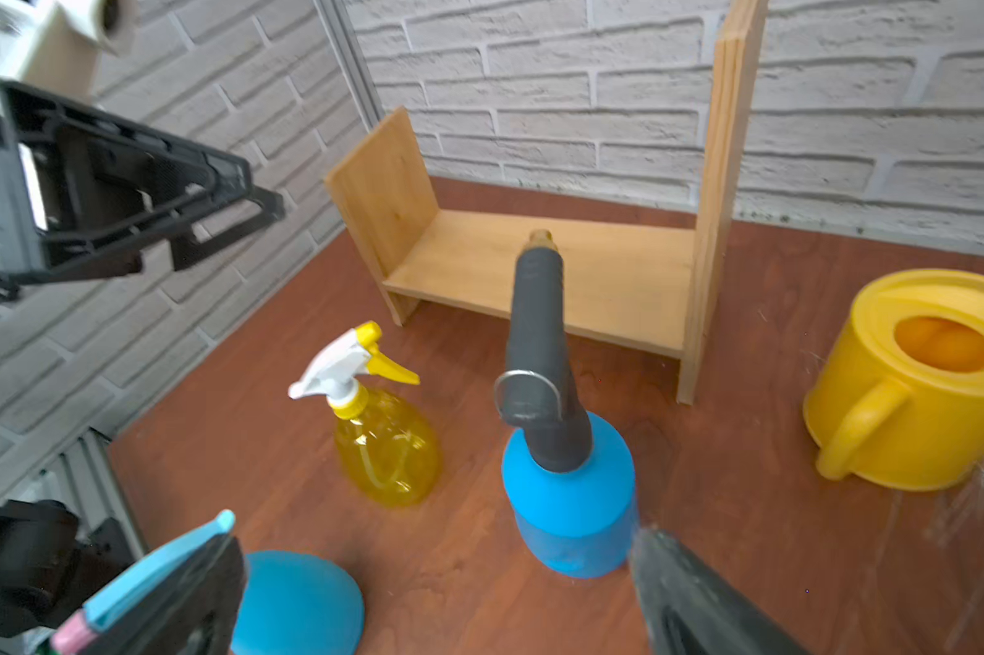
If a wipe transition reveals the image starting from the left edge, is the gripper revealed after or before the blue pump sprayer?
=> before
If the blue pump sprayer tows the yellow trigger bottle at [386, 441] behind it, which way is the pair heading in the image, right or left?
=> right
